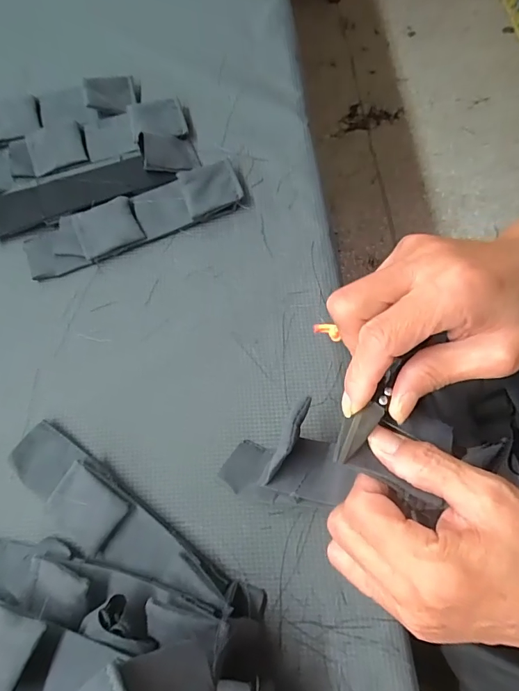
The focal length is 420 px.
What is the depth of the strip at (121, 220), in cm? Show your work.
Edge pixels: (27, 261), (239, 180)
True span ≈ 20.0 cm
Span in the image = √((239 - 27)² + (261 - 180)²) = 227 px
Distance from the camera = focal length · true span / span in the image = 420 · 20.0 / 227 = 37.0 cm
